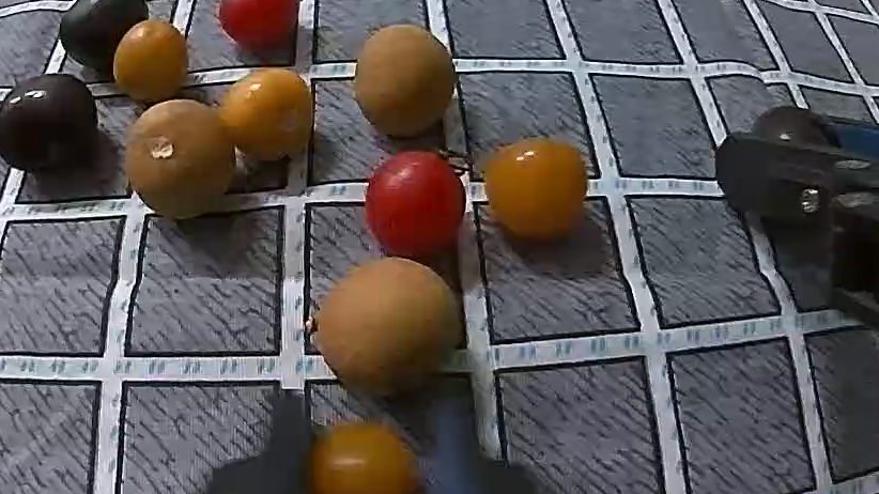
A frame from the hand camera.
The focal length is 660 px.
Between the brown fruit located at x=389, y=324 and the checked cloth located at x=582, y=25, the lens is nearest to the brown fruit.
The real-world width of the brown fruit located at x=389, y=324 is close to 3 cm.
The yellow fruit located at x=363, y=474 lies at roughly 10 cm from the camera.
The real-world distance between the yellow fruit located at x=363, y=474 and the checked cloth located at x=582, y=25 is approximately 15 cm.
